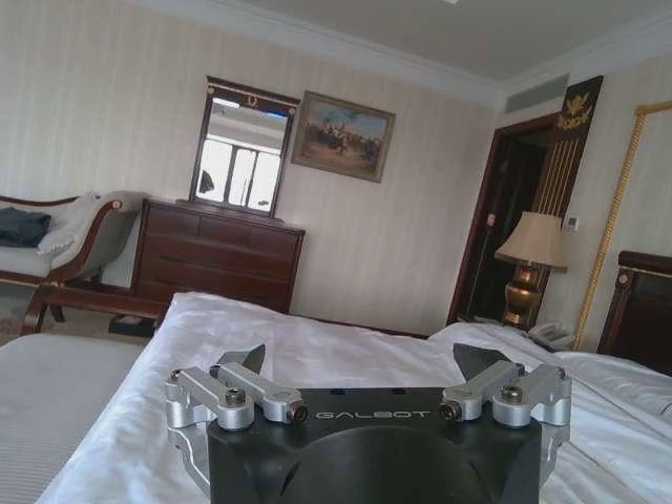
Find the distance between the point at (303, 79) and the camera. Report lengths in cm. Roughly 337.2 centimeters.
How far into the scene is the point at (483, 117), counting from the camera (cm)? The camera is 370.2 centimeters from the point at (483, 117).
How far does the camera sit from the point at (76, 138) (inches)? It's roughly 123.3 inches from the lens.
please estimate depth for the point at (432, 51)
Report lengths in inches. That's 130.4 inches.
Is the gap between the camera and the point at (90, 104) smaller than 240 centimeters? no
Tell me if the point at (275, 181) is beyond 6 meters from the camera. no
